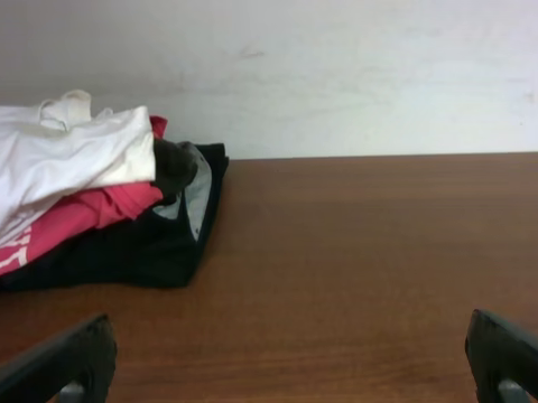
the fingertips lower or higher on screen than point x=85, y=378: Higher
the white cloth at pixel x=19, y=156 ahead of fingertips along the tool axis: 22 cm
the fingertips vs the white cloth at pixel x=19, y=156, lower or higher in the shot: Lower
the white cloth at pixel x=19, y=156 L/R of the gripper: Left
